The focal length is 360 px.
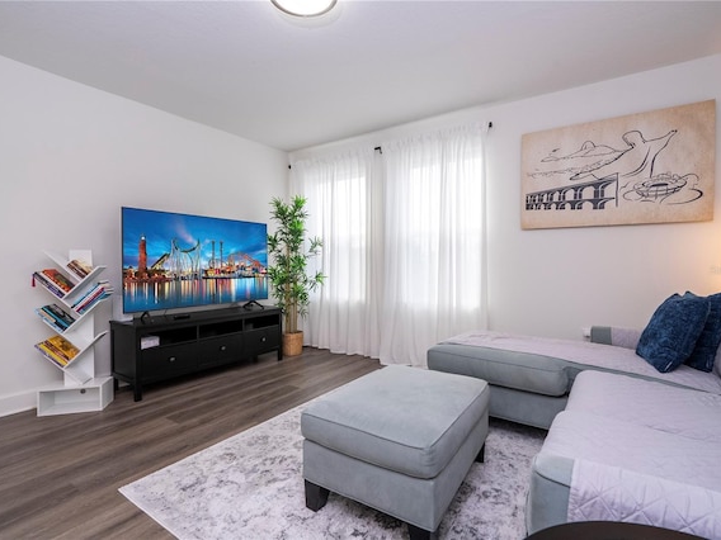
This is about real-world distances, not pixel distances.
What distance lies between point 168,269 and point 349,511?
8.68 ft

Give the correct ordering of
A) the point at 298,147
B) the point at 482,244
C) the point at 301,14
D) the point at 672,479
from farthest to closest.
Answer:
the point at 298,147, the point at 482,244, the point at 301,14, the point at 672,479

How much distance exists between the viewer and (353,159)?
4300 millimetres

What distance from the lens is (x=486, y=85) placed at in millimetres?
3100

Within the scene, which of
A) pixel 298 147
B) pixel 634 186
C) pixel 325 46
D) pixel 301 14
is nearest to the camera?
pixel 301 14

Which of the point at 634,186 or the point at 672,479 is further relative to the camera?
the point at 634,186

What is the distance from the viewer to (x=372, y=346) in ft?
13.6

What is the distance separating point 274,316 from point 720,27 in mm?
4223

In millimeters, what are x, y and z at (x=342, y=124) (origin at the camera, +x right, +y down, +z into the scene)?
(-209, -1601, 3919)

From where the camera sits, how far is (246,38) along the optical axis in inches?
92.8

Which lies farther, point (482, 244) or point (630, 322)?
point (482, 244)

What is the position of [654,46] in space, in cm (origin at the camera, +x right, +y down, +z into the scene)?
(204, -156, 255)

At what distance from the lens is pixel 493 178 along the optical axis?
352cm

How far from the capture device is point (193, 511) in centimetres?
151

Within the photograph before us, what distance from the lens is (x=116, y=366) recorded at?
2.96m

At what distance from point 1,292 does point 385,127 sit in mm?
3721

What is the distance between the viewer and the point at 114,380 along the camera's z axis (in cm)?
308

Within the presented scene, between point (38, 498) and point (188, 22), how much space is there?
8.86 feet

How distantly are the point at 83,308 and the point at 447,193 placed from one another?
132 inches

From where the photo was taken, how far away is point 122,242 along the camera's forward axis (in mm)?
2900

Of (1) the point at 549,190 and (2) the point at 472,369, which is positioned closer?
(2) the point at 472,369

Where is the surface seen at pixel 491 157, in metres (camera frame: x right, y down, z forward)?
(1.28, -1.10, 3.53)

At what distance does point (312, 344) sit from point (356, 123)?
2757 millimetres
